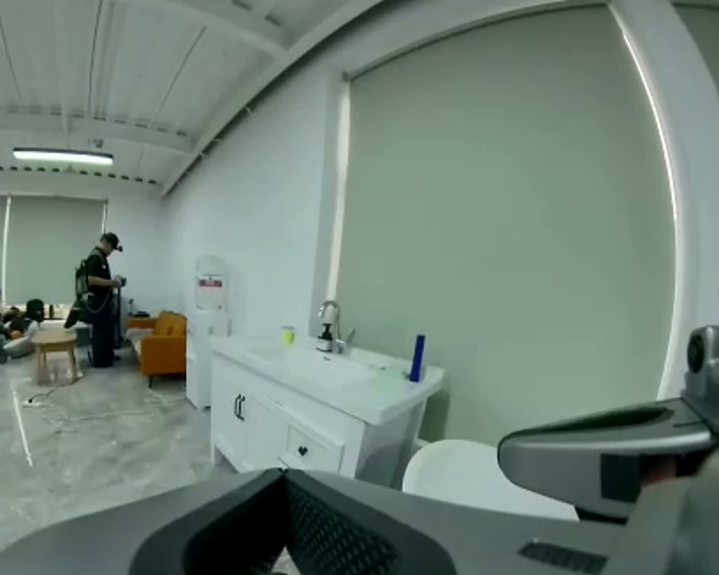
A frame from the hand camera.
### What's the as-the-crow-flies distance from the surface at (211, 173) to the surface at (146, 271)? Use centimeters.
Best guess: 239.4 cm.

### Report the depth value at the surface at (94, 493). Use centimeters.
It's 60.3 cm away.

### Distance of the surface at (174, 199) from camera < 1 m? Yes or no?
no

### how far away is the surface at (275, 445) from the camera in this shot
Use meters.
I'd say 0.835 m.

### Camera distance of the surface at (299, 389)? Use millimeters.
Looks like 775 mm.

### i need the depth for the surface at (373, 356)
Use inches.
I'd estimate 46.8 in.

